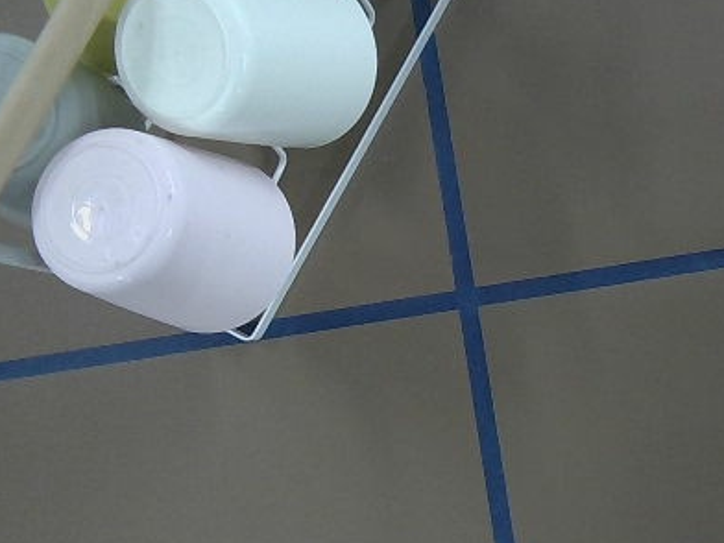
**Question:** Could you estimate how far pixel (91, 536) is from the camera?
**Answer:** About 0.461 meters.

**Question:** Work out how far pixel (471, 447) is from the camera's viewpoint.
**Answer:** About 0.432 meters.

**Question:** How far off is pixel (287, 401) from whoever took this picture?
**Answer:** About 0.450 meters.

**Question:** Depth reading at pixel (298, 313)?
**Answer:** About 0.453 meters.

